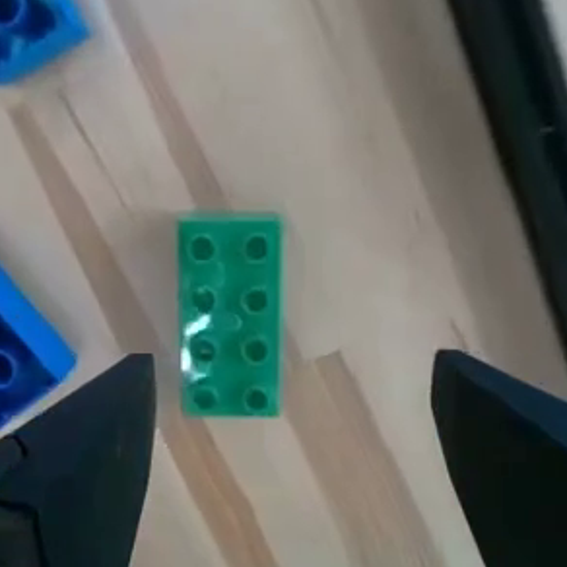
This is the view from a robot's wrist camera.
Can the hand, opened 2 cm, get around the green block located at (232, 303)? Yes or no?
No
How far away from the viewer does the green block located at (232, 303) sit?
The depth is 193 mm.
